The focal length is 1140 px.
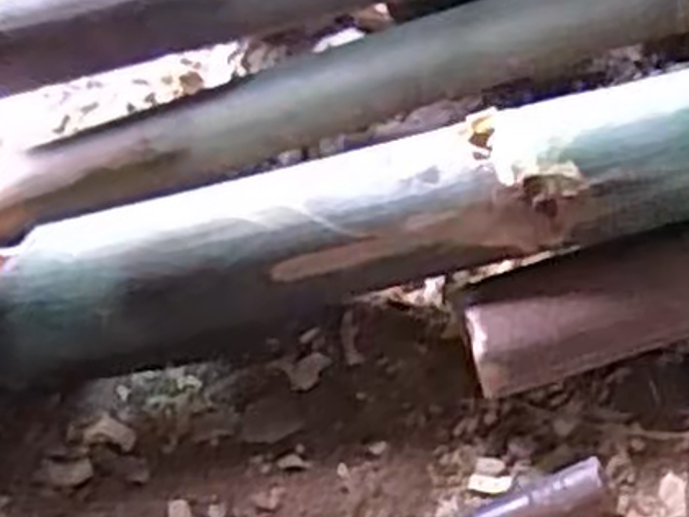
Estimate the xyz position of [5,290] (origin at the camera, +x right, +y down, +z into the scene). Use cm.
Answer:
(-14.8, 1.3, 55.8)

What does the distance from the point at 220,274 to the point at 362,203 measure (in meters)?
0.07

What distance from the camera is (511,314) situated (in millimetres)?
511

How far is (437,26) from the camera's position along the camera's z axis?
0.59 meters

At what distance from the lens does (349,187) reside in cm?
51.3

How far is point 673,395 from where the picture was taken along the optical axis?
532 millimetres

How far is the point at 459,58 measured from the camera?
0.58 meters

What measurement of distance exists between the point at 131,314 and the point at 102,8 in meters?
0.15

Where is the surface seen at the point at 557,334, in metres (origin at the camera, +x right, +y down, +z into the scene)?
(0.096, 0.034, 0.506)

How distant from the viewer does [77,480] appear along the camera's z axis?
1.915ft

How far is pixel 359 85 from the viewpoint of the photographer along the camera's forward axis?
590 mm

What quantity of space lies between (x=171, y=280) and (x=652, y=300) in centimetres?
21.5

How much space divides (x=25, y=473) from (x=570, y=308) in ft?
0.90

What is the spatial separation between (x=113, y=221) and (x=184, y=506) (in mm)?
137

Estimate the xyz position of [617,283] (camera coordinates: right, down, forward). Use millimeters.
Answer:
(123, 12, 501)

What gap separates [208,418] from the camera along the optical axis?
581 mm

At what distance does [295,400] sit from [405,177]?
0.13 metres

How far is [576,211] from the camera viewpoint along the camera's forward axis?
1.607ft
